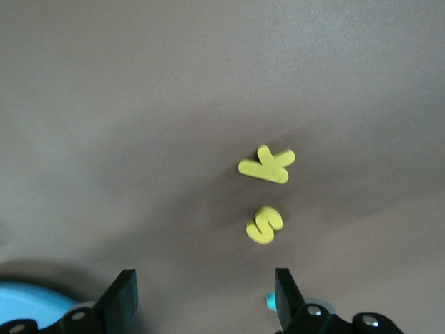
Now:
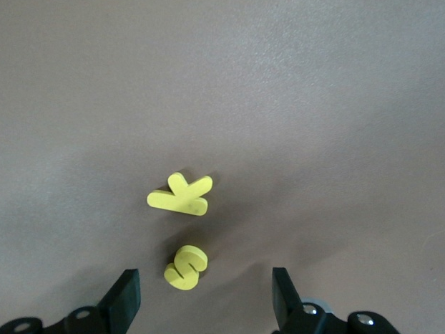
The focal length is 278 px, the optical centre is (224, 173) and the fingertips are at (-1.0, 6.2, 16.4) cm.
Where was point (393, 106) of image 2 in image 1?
out of view
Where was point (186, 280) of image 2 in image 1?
[264, 236]
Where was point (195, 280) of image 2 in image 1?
[271, 237]
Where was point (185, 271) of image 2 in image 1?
[264, 228]
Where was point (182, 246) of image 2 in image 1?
[263, 207]
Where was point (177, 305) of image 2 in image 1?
[254, 257]
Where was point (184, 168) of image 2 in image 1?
[270, 142]
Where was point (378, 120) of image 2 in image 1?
out of view
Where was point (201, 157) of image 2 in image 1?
[286, 132]
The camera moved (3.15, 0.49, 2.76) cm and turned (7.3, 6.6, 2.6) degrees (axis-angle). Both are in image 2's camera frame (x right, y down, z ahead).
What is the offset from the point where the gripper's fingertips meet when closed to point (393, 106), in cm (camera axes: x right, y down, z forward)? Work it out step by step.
Same point in image 1: out of view, so can't triangulate
Depth by eye ≈ 15.8 cm
Right of the camera = (x - centre x) * depth / focal length = (393 - 224) * 15.8 / 278 = 9.6 cm
Down from the camera = (y - centre y) * depth / focal length = (106 - 173) * 15.8 / 278 = -3.8 cm
From the fingertips = (right, down, depth) - fingertips = (9.6, -3.8, 15.8) - (-1.0, 6.2, 16.4) = (10.6, -10.0, -0.6) cm
Between the fingers? no
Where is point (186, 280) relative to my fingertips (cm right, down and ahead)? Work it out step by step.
Same point in image 1: (264, 236)
Lens distortion: small
Without the rotation = (264, 236) rotated by (-7.3, -6.6, -2.6) degrees = (236, 272)
Parallax in x = 236 - 186 = 50 px
Pixels from centre = 236 - 224 = 12 px
Depth = (focal length * move right - pixels from centre * move ahead) / parallax = (278 * 3.15 - 12 * 2.76) / 50 = (875.7 - 33.12) / 50 = 842.58 / 50 = 16.9 cm
Right of the camera = (x - centre x) * depth / focal length = (186 - 224) * 16.9 / 278 = -2.3 cm
Down from the camera = (y - centre y) * depth / focal length = (280 - 173) * 16.9 / 278 = 6.5 cm
From the fingertips = (right, down, depth) - fingertips = (-2.3, 6.5, 16.9) - (-1.0, 6.2, 16.4) = (-1.3, 0.3, 0.5) cm
Between the fingers? yes
